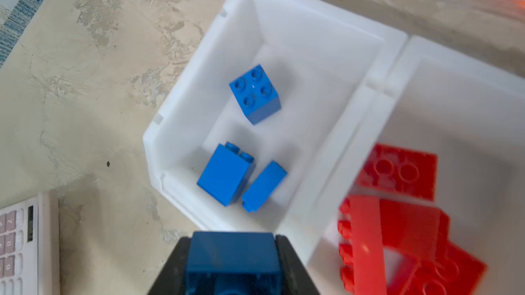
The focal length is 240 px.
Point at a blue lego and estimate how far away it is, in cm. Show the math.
Pixel: (233, 270)
Opposite edges: (185, 282), (281, 282)
Apparent span = 281 - 185 = 96 px
Real span ~ 2.8 cm
Depth = focal length * real span / apparent span = 240 * 2.8 / 96 = 7.0 cm
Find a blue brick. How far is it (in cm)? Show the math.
Pixel: (271, 177)
Opposite edges: (245, 209), (280, 165)
Apparent span = sqrt((280 - 245)**2 + (209 - 165)**2) = 56 px
Real span ~ 4.3 cm
Depth = focal length * real span / apparent span = 240 * 4.3 / 56 = 18.4 cm
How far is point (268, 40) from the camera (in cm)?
24.4
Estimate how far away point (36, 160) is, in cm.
30.3
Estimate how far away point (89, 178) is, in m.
0.28
